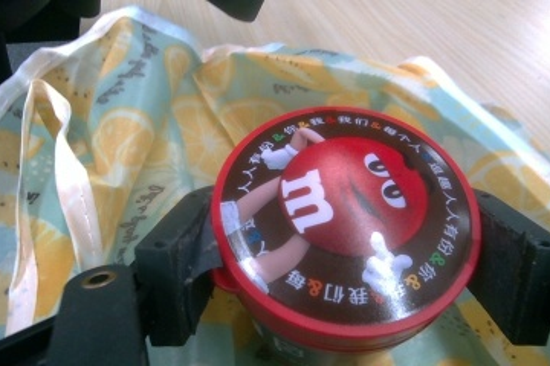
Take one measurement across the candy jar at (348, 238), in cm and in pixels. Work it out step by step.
Physical size ≈ 6.2 cm
Opposite edges: (261, 127), (420, 330)
Size in pixels = √((420 - 261)² + (330 - 127)²) = 258 px
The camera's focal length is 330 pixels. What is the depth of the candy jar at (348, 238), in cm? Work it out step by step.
Depth = focal length × physical size / size in pixels = 330 × 6.2 / 258 = 7.9 cm
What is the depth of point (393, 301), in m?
0.068
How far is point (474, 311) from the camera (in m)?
0.133
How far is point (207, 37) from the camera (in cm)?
27.7
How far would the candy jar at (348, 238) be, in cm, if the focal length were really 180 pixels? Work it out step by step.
Depth = focal length × physical size / size in pixels = 180 × 6.2 / 258 = 4.3 cm
